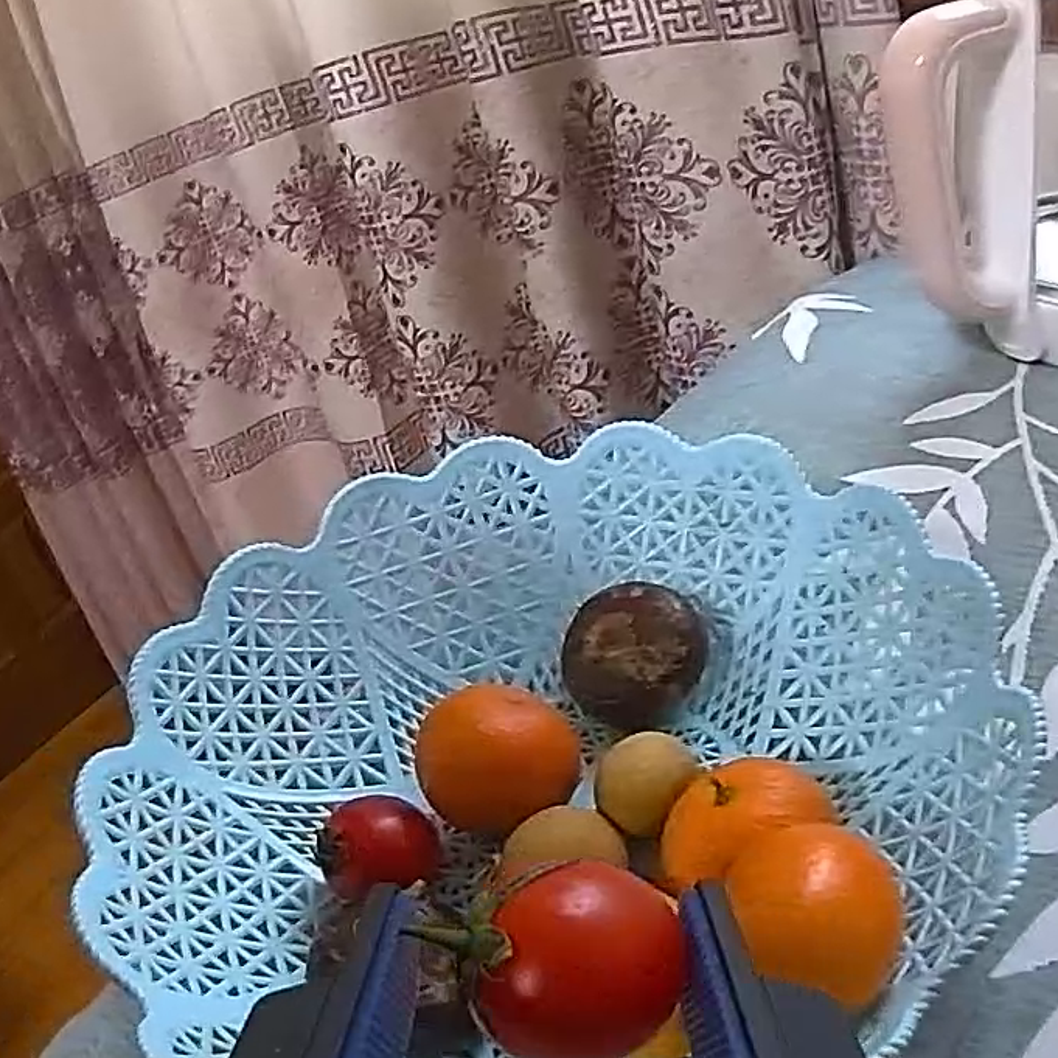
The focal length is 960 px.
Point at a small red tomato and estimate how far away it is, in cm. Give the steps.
Position in the image: (378, 836)
Edge pixels: (318, 858), (435, 828)
Size in pixels = √((435 - 318)² + (858 - 828)²) = 121 px
Actual size ≈ 2.9 cm
Distance = focal length × actual size / size in pixels = 960 × 2.9 / 121 = 23.0 cm
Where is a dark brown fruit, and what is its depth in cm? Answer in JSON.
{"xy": [636, 647], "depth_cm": 25.2}
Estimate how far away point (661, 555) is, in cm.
28.1
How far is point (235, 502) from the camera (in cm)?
121.8
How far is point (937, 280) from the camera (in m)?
0.336
